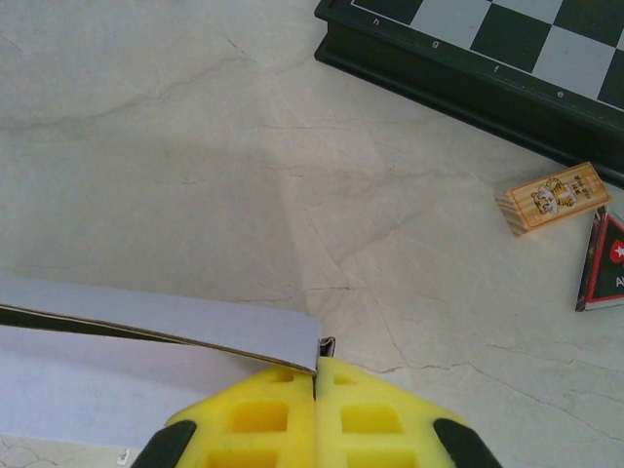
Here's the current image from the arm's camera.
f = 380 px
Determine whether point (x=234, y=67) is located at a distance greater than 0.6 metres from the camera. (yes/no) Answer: No.
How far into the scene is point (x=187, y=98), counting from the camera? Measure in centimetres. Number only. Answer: 27.5
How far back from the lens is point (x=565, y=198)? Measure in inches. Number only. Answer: 9.2
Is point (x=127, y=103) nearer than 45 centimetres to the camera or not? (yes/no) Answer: Yes.
